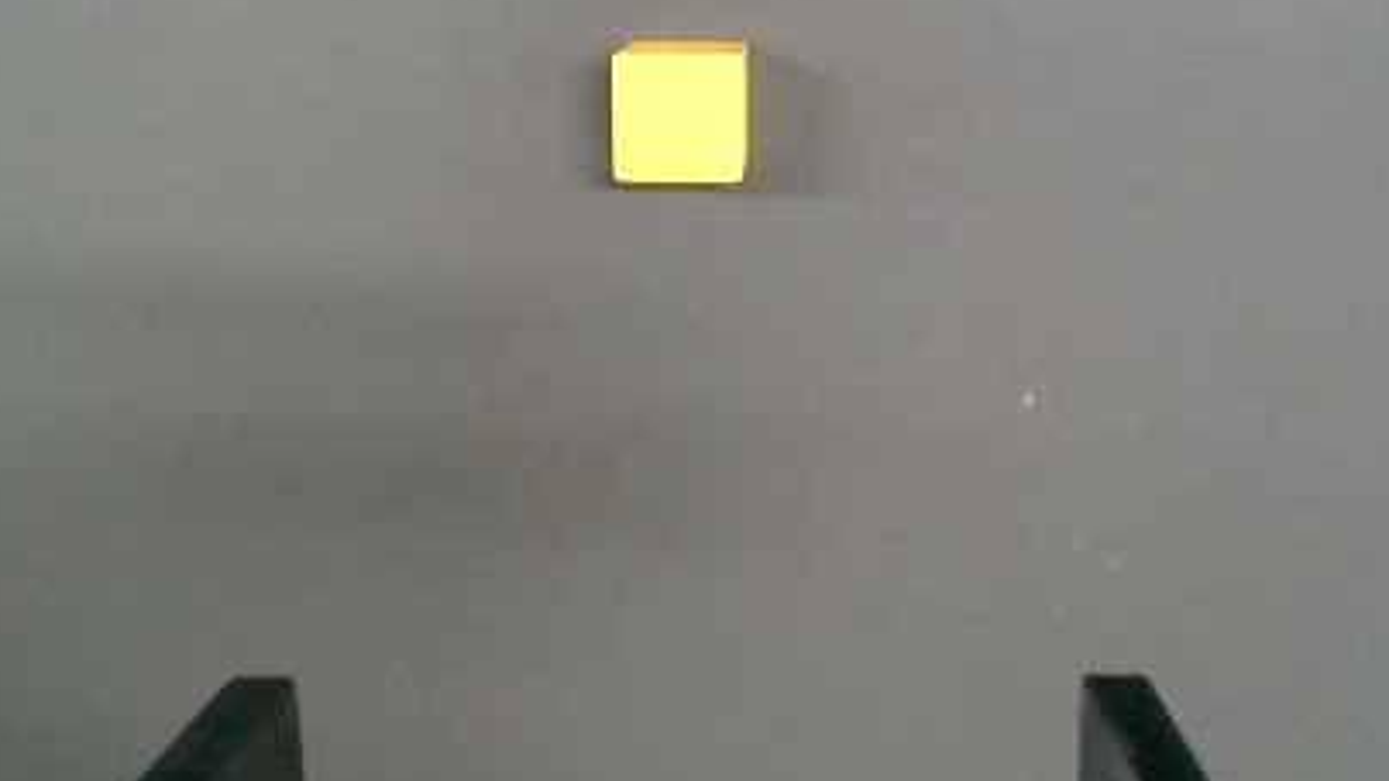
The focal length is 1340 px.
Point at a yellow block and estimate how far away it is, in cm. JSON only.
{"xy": [679, 91], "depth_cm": 50.1}
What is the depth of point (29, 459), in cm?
60.1
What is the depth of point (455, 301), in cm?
57.8
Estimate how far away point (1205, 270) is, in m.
0.564
